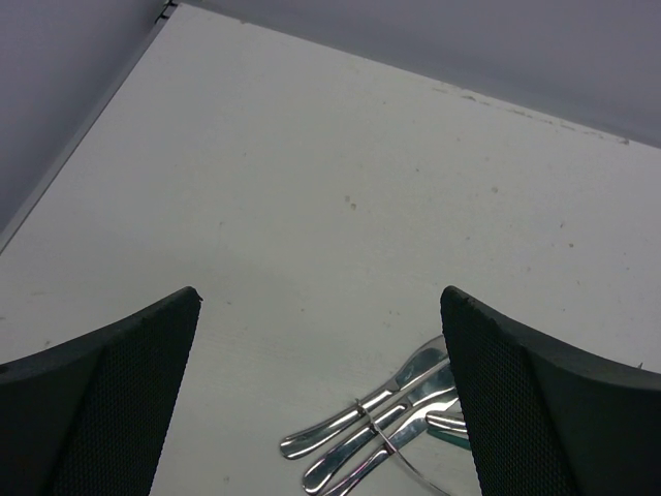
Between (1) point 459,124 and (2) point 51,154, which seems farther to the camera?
(1) point 459,124

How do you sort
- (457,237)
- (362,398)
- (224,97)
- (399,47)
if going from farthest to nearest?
(399,47) → (224,97) → (457,237) → (362,398)

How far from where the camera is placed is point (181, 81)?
49.1 cm

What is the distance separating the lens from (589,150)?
0.54 meters

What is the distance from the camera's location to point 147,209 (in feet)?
1.35

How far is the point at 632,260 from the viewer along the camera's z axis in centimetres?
47.3

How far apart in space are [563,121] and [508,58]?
0.386ft

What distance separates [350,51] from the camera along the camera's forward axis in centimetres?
56.9

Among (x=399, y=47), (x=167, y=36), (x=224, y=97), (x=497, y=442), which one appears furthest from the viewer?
(x=399, y=47)

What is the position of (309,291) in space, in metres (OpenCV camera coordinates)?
(-0.027, 0.040, 0.398)

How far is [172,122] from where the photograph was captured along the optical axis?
1.519ft

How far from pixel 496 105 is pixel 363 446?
470mm

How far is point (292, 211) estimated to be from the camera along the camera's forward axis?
43.4 centimetres

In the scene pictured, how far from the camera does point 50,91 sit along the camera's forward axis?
0.43m

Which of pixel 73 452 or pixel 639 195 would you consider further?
pixel 639 195

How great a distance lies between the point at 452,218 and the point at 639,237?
0.799 feet

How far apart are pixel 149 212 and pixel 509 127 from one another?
46.3 centimetres

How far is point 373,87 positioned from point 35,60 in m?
0.38

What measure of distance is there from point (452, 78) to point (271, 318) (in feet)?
1.41

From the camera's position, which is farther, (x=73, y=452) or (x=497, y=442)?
(x=497, y=442)

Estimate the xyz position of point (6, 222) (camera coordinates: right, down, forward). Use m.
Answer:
(-0.329, -0.028, 0.396)

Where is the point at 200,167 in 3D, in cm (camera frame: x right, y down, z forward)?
(-15.0, -9.1, 44.2)

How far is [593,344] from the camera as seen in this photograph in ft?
1.37
